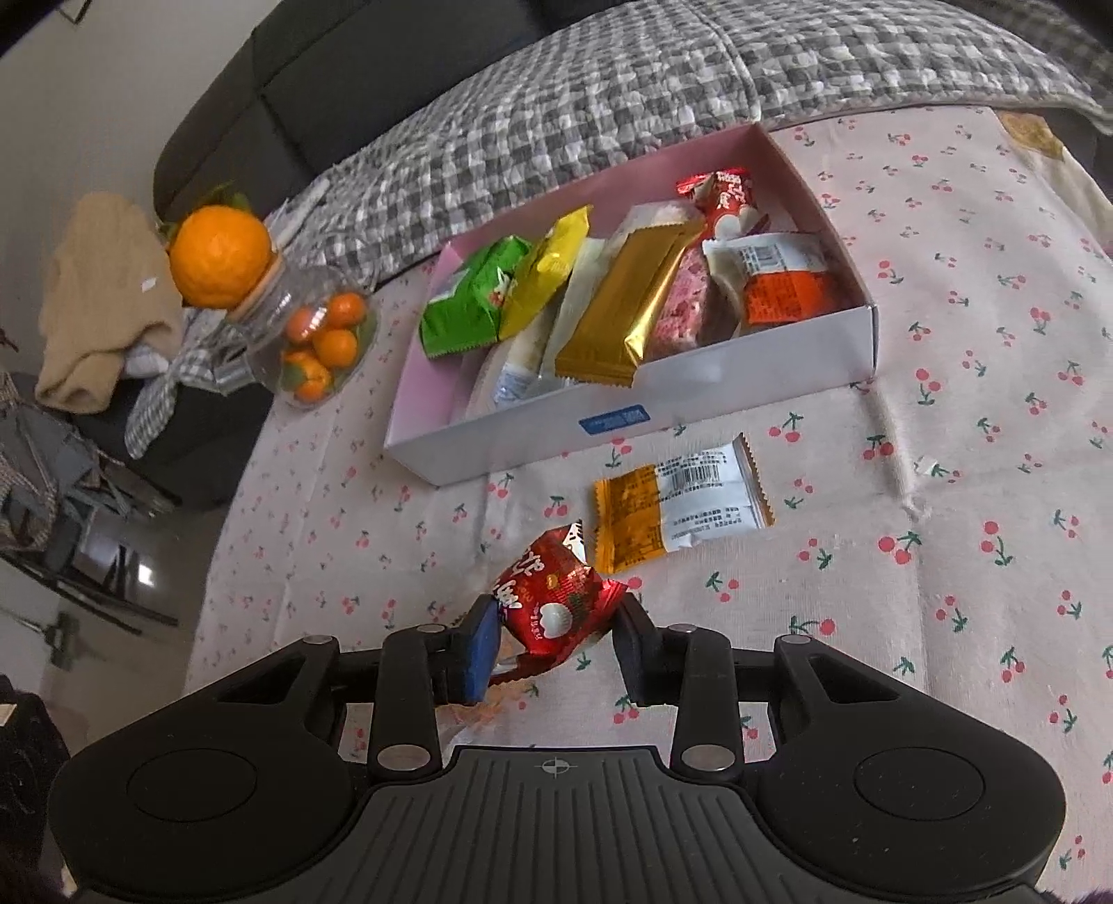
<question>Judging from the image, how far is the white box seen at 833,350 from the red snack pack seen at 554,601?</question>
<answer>roughly 0.151 m</answer>
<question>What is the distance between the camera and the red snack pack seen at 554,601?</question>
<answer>roughly 0.135 m</answer>
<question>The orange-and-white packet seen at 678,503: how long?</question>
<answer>roughly 0.072 m</answer>
